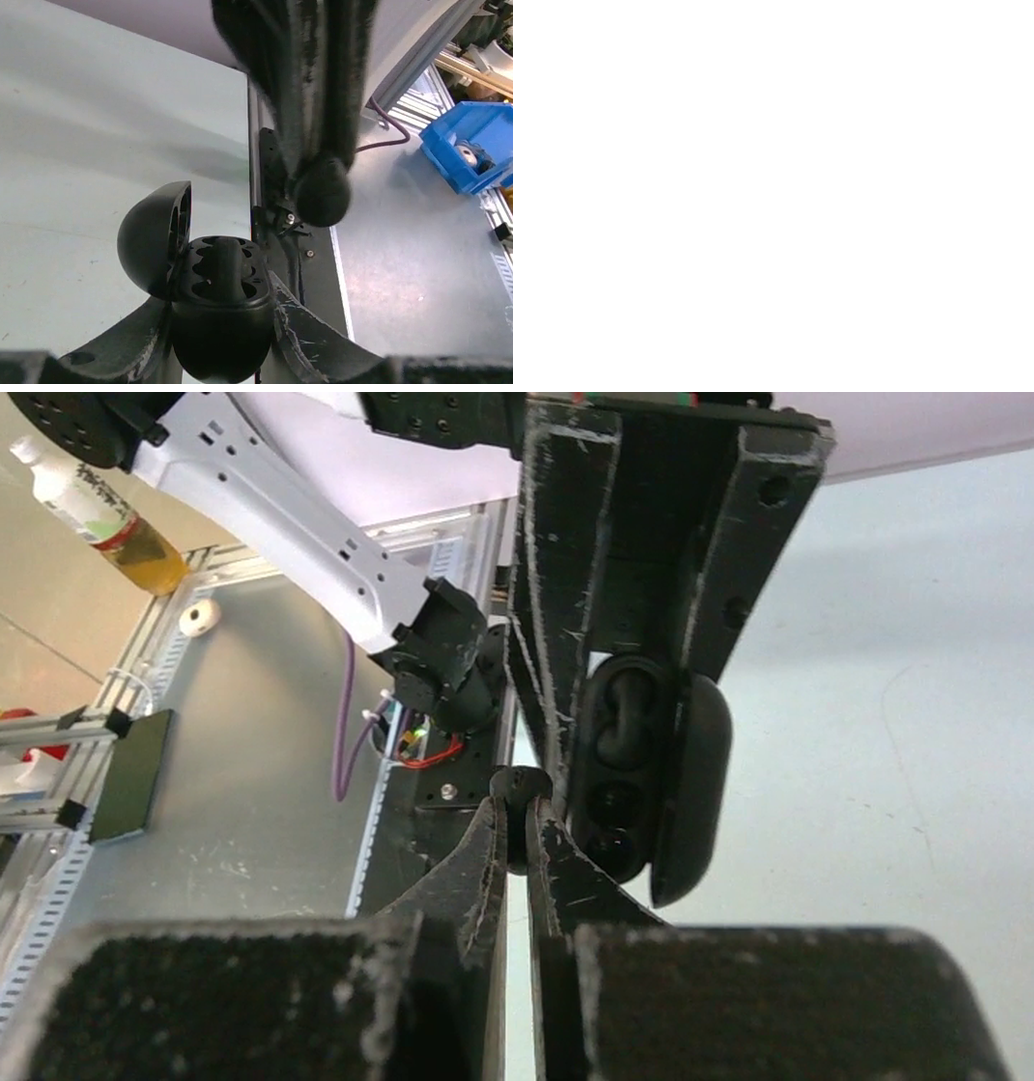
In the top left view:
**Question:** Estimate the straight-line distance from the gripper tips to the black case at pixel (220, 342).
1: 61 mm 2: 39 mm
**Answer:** 1: 61 mm

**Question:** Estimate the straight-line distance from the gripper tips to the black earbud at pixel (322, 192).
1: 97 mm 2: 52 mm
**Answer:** 2: 52 mm

